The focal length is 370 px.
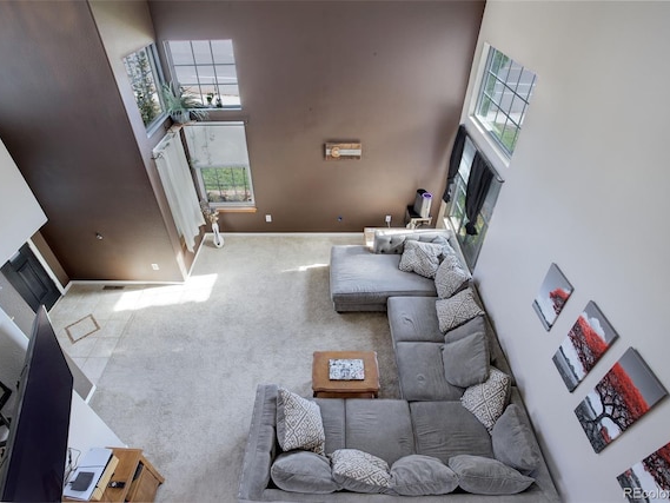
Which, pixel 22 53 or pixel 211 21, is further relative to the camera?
pixel 211 21

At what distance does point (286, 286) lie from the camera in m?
5.17

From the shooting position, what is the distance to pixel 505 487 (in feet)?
8.46

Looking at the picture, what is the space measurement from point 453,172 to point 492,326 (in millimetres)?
2179

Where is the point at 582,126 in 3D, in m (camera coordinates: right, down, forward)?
(1.68, -0.85, 2.56)

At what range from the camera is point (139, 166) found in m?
4.02

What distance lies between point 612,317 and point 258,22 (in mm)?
4379

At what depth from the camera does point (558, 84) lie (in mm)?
2837

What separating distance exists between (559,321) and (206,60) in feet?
15.5

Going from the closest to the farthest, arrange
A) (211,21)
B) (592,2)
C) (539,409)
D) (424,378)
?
(592,2)
(539,409)
(424,378)
(211,21)

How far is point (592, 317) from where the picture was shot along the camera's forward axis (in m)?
2.37

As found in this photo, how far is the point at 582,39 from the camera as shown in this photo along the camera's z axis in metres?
2.56

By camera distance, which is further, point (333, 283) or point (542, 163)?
point (333, 283)

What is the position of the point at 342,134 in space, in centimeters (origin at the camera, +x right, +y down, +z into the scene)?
(9, -159, 504)

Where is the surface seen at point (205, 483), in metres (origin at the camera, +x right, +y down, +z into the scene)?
(-1.14, 2.04, 3.20)

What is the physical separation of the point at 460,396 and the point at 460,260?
2.05 meters

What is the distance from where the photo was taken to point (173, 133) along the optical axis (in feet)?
15.3

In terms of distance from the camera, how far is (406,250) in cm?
480

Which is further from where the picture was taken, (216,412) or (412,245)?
(412,245)

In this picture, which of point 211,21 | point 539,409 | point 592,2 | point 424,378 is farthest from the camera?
point 211,21

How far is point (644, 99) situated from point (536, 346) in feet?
6.25

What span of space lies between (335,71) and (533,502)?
4.61m

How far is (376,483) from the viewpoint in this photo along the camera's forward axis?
2.56 meters
